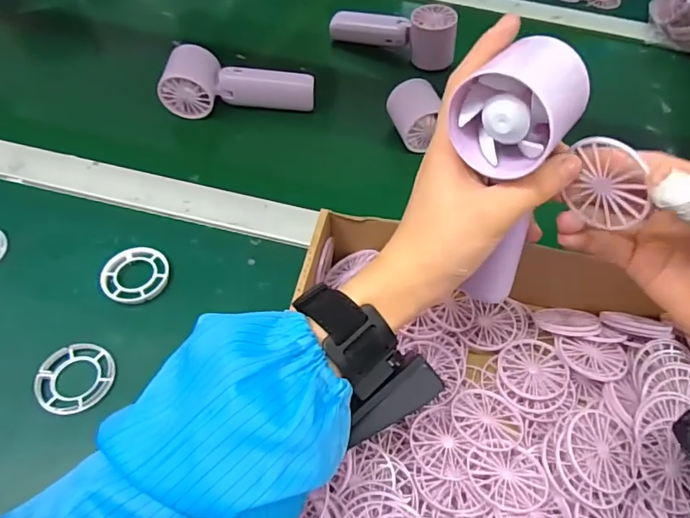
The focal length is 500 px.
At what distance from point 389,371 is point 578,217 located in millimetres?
138

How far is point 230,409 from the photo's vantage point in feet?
0.73

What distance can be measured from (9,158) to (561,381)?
0.55 m

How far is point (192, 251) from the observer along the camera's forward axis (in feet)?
1.48

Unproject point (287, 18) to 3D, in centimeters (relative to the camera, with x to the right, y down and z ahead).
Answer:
(-9.5, -40.6, 85.7)

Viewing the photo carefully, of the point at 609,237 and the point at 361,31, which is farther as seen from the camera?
the point at 361,31

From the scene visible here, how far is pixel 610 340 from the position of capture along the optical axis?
36.7 cm

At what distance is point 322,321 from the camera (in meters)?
0.26

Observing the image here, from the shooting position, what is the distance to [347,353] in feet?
0.85

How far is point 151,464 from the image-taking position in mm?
224

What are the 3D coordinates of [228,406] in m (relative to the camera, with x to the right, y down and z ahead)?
(-0.050, 0.064, 0.222)

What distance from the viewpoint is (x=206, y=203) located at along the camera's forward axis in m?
0.47

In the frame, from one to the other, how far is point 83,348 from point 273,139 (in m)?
0.32

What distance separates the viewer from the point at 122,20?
32.42 inches

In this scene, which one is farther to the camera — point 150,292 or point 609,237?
point 150,292

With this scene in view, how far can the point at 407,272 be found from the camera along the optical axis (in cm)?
26.2

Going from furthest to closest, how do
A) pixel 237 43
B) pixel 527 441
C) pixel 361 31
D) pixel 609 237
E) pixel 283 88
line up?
1. pixel 237 43
2. pixel 361 31
3. pixel 283 88
4. pixel 527 441
5. pixel 609 237

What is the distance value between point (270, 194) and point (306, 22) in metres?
0.40

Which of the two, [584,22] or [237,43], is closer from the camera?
[584,22]

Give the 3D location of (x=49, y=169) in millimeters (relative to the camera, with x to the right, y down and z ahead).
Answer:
(-286, -87, 513)

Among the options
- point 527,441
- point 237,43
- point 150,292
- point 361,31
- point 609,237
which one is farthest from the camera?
point 237,43

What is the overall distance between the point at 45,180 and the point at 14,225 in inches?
2.27

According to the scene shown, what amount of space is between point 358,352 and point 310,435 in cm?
5.0
